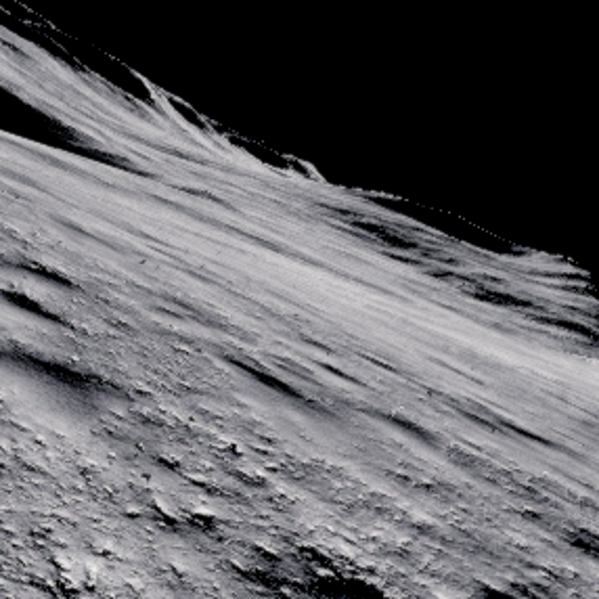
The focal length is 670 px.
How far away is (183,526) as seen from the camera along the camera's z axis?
318 centimetres

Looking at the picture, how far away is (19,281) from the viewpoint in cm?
550

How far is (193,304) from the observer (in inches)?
310

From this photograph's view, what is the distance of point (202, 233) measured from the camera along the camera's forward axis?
140 feet

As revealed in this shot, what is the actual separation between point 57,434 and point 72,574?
1144 mm

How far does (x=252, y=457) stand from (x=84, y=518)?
1.77 meters

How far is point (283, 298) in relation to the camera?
12.0 m

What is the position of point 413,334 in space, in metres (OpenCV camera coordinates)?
(2.51, 0.93, 16.67)

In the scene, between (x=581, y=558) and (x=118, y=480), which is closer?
(x=118, y=480)

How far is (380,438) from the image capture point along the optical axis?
634 centimetres

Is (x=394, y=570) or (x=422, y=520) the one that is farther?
(x=422, y=520)

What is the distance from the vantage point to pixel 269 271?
1663 centimetres

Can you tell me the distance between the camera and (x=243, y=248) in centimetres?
4473

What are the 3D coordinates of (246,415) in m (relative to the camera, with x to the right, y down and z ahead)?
(-0.42, 0.91, 5.16)

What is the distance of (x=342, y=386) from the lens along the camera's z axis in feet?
24.9

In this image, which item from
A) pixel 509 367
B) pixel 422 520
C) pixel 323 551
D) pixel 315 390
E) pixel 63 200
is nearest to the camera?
pixel 323 551

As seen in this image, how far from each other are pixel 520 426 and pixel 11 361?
8.28 m

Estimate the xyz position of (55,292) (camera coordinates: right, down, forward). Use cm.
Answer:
(-214, -7, 570)

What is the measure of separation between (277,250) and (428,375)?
43.8 meters

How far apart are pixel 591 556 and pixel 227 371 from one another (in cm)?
348

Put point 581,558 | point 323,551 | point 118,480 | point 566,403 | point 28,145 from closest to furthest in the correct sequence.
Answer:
point 118,480 < point 323,551 < point 581,558 < point 566,403 < point 28,145

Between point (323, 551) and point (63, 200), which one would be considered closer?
point (323, 551)

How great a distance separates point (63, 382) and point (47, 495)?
53.1 inches
